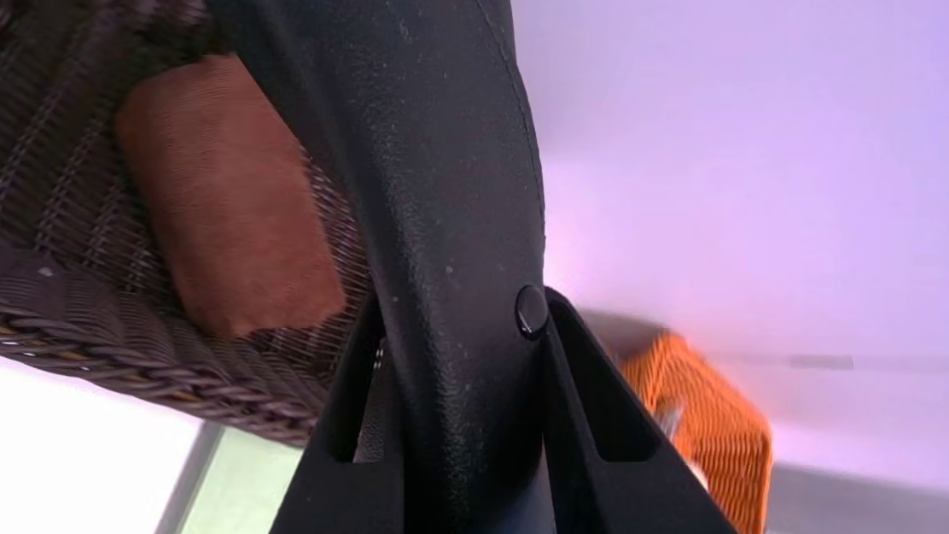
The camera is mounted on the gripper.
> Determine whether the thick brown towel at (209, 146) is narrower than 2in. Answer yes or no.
no
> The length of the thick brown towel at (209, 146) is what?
approximately 5.0in
